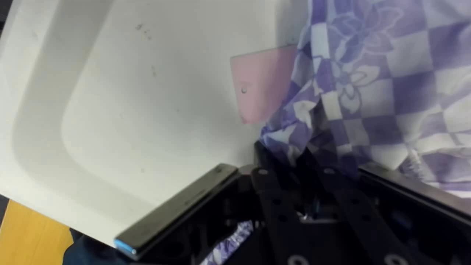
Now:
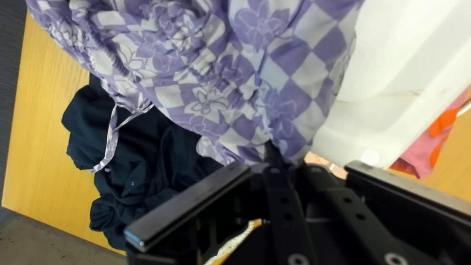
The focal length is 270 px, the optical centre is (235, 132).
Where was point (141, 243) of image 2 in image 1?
on the gripper
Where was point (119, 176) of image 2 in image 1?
out of view
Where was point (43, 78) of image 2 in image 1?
hidden
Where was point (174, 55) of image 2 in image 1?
out of view
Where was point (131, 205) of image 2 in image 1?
out of view
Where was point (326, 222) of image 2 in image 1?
on the gripper
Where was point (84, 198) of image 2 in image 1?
out of view
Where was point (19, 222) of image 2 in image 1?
out of view
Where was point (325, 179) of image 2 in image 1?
on the gripper
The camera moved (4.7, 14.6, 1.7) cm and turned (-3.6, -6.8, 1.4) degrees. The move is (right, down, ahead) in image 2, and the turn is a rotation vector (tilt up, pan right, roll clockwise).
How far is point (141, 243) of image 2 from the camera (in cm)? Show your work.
Same point in image 1: it moves with the camera, so can't triangulate
Depth by eye ≈ 8.0 cm
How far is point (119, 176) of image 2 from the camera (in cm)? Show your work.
Same point in image 1: out of view, so can't triangulate
Depth by eye ≈ 31.8 cm
